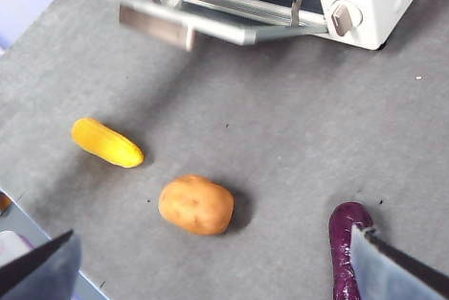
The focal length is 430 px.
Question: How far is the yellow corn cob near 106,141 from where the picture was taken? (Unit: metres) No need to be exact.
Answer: roughly 0.58 m

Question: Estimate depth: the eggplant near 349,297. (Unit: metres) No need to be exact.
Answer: roughly 0.37 m

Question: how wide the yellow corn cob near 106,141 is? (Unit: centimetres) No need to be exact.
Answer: roughly 4 cm

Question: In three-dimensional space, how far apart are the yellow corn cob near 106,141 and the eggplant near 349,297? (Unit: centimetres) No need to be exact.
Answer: roughly 36 cm

